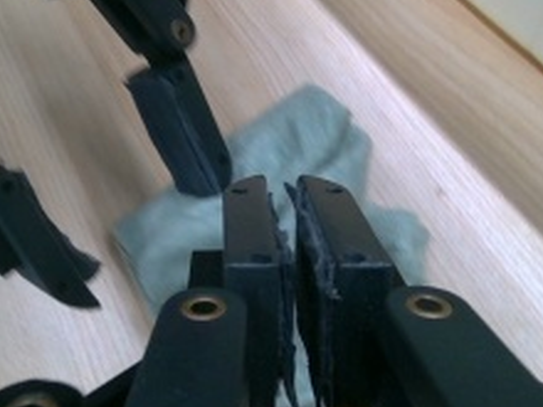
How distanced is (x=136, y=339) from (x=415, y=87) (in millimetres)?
133

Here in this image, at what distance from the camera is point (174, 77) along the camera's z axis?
14.0 centimetres

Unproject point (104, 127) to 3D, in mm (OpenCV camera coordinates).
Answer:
(-66, -30, 206)

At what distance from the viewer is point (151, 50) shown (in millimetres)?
141

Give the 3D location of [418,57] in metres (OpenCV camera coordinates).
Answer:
(0.056, -0.056, 0.207)

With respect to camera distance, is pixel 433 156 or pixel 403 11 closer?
pixel 433 156

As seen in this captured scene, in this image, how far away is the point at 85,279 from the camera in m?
0.133

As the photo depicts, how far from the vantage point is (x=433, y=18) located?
0.214m

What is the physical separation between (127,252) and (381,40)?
0.415 ft

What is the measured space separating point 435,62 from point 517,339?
0.336 ft

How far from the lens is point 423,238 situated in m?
0.176

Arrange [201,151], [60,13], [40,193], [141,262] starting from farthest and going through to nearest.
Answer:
[60,13]
[40,193]
[141,262]
[201,151]

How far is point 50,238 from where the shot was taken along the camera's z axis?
0.122m

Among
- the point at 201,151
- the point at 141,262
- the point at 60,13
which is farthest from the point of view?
the point at 60,13

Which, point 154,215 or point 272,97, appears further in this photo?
point 272,97

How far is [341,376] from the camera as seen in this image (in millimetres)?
71

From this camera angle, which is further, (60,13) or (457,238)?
(60,13)

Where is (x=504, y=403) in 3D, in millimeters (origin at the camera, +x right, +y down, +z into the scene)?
(21, 18, 50)

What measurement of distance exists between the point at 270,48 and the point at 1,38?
12.3 centimetres

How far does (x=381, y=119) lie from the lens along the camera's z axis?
197mm

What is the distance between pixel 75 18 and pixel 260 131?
113mm

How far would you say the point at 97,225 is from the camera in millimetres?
189

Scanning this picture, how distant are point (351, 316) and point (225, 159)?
93 millimetres
